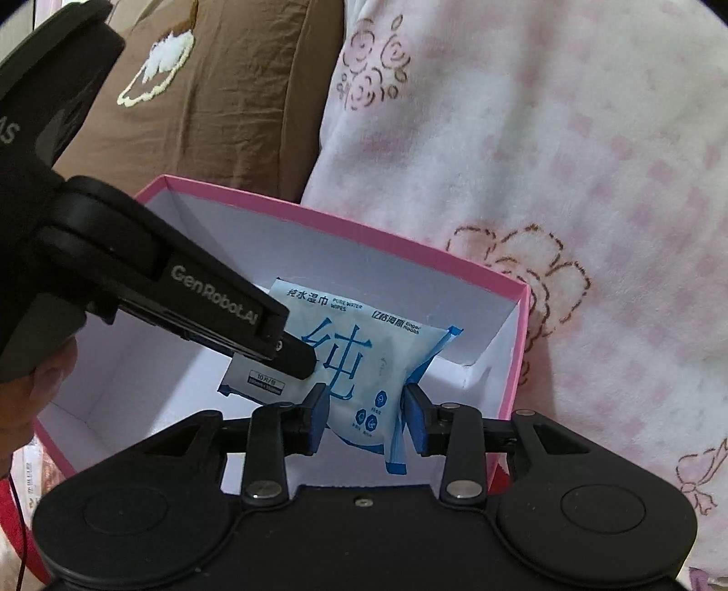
Using depth, how far is the spot at pixel x=332, y=123 from the spot at pixel x=500, y=169? (Unit: m)

0.126

What is the depth value of the spot at pixel x=500, y=169? (Unit: m)

0.166

Give me the depth of the spot at pixel x=332, y=343. (Unit: m)

0.159

How far off is the spot at pixel x=476, y=359 from whoever took this picture? (Unit: m)

0.235

Can you tell how far the spot at pixel x=365, y=427 is from the camera? (Unit: m)

0.139

what is distance of the spot at pixel x=332, y=123 to the camera
(Unit: m)

0.219

closer one? the spot at pixel x=459, y=153 / the spot at pixel x=503, y=443

spot at pixel x=503, y=443

What's the spatial distance between the spot at pixel x=476, y=359 and the spot at pixel x=365, y=427? (Unit: m)

0.126

